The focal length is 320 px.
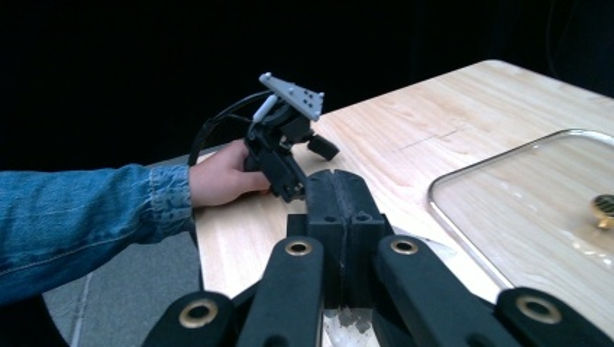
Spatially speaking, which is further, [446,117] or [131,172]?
[446,117]

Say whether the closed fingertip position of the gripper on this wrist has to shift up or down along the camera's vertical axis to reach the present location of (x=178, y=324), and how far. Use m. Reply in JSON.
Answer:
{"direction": "down", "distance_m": 0.017}

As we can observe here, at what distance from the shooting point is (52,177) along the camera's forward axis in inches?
13.21

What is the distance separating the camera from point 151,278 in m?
1.167

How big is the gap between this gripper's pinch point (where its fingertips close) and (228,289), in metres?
0.241

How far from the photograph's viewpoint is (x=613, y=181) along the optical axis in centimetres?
33.6

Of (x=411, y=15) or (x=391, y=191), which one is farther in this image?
(x=411, y=15)

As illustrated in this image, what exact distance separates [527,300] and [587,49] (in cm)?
168.7

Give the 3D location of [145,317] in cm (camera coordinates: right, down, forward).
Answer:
(-54.0, 48.2, 105.2)

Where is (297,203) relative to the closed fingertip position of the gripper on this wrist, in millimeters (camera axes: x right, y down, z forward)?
(-19, 27, 276)

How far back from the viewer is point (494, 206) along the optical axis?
0.336m

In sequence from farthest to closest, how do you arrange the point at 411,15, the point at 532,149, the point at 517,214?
1. the point at 411,15
2. the point at 532,149
3. the point at 517,214

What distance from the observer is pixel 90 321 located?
1.070m

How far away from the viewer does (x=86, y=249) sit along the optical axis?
1.091 ft

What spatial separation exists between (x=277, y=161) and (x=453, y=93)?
36.5cm

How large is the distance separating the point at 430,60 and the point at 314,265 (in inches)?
63.31

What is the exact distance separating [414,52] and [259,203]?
1272mm

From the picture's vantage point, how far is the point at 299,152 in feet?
1.521

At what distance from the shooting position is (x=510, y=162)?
1.249 feet

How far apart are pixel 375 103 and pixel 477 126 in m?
0.164

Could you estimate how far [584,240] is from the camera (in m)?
0.290

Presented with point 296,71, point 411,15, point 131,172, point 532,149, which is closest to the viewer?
point 131,172

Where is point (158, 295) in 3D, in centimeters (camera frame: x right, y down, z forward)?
(-52.2, 43.0, 110.8)

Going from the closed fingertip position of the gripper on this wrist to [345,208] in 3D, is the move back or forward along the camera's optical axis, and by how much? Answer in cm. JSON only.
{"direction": "back", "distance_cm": 2.5}

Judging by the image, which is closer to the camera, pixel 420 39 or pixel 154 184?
pixel 154 184

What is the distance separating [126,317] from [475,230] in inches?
45.78

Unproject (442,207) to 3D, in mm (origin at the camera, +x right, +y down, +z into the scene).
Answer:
(151, 36, 346)
